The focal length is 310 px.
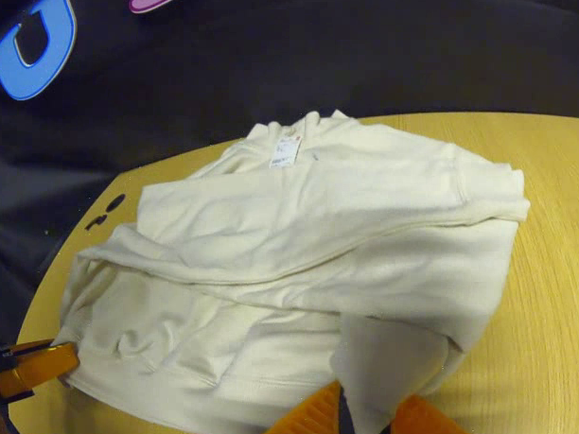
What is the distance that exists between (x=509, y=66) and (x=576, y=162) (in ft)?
0.614

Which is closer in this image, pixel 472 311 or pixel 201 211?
pixel 472 311

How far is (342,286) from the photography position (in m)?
0.230

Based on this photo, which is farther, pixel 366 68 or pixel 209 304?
pixel 366 68

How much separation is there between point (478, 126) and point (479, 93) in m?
0.067

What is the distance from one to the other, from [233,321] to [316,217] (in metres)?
0.139

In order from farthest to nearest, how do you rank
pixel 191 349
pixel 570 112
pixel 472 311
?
pixel 570 112 > pixel 191 349 > pixel 472 311

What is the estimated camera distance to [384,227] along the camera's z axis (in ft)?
0.817

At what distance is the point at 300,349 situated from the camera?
0.207m

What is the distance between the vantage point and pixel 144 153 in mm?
663

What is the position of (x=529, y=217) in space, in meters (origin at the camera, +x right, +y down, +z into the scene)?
(0.234, -0.006, 0.233)

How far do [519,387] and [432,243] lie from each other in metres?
0.149

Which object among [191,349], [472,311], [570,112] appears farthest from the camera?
[570,112]

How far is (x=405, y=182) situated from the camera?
0.304 meters

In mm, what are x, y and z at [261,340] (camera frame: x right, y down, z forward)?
(-26, 109, 221)

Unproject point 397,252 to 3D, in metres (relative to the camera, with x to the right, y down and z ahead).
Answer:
(0.087, 0.032, 0.232)

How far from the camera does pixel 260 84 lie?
46.0 cm

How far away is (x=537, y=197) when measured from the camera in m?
0.246

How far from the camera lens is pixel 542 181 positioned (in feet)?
0.849

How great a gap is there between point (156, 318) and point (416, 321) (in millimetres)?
252

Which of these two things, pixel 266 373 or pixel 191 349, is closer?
pixel 266 373

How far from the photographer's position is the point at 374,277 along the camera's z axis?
22.5 centimetres

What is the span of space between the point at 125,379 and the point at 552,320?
0.393 m
